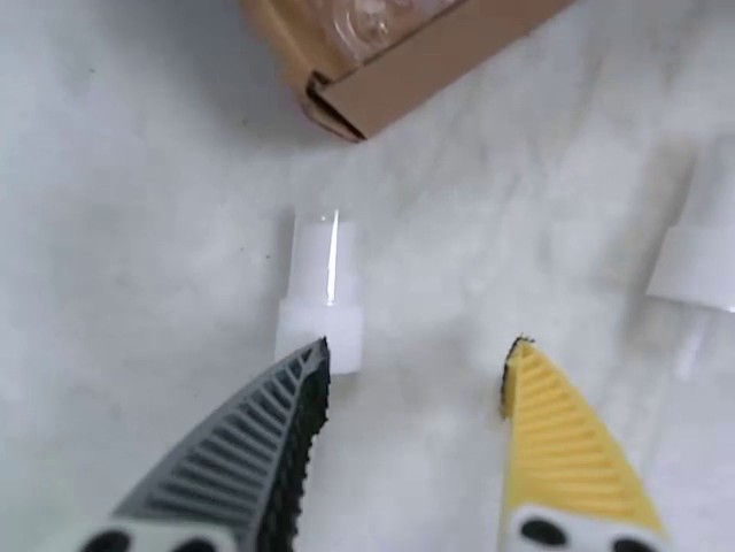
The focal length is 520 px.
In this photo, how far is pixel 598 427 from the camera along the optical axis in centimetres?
9.6

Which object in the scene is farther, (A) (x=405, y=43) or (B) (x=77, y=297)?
(B) (x=77, y=297)

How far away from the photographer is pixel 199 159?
16.6 centimetres

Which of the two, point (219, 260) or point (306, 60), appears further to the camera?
point (219, 260)

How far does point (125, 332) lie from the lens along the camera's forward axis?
0.17 meters

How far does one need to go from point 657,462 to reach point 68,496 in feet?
0.63

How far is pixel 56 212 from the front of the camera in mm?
179

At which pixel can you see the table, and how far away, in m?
(128, 230), 0.173 m

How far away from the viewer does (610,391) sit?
0.464 ft

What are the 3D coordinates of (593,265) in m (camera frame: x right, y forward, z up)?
(0.061, 0.141, 0.003)

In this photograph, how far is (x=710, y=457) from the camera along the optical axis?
13.7 centimetres

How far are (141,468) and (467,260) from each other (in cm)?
12.8

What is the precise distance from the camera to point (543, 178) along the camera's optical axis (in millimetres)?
142

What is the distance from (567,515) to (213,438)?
0.198 feet

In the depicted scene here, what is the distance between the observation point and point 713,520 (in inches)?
5.41

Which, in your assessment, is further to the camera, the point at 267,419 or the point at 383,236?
the point at 383,236

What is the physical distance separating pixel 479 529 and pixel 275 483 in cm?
8.9

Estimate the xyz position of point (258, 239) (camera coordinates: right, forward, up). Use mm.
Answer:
(-35, 163, 12)
